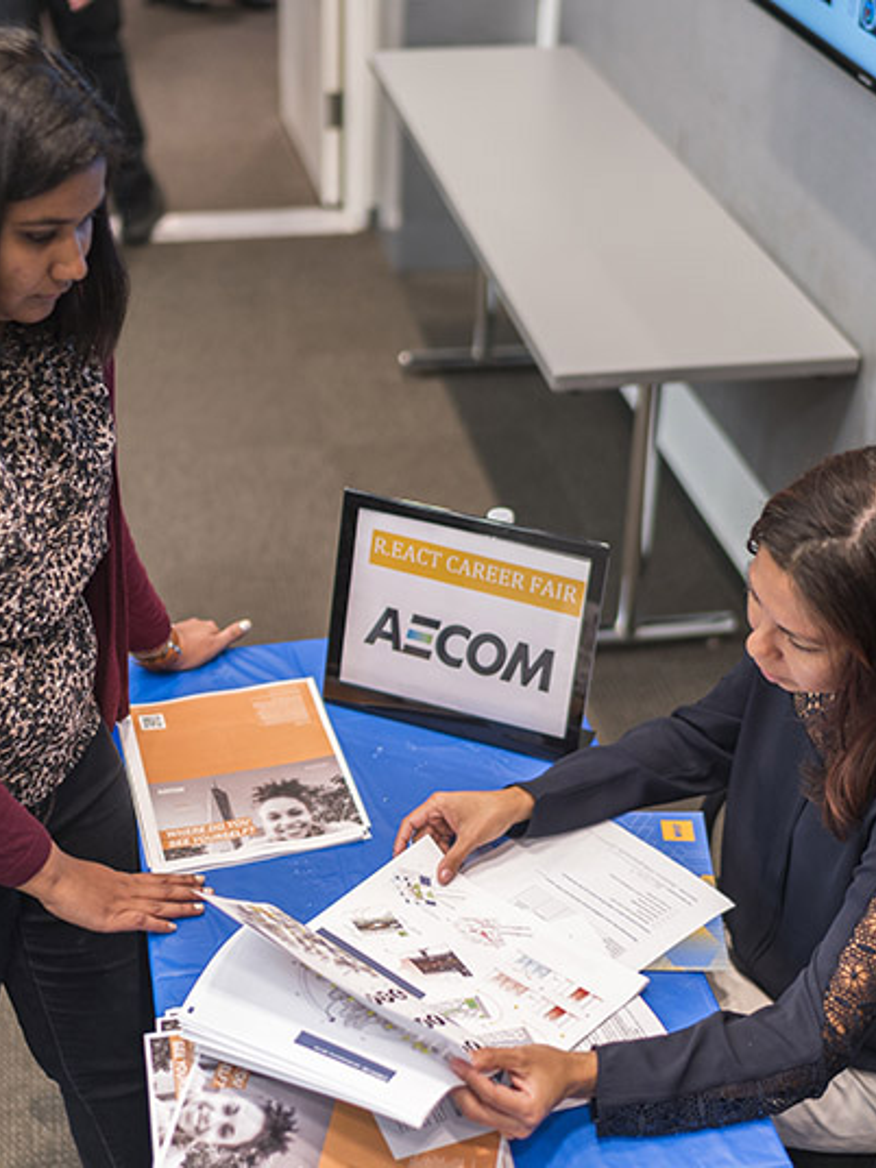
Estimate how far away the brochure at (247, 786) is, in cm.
182.0
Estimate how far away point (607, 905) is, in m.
1.685
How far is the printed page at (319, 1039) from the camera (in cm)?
142.8
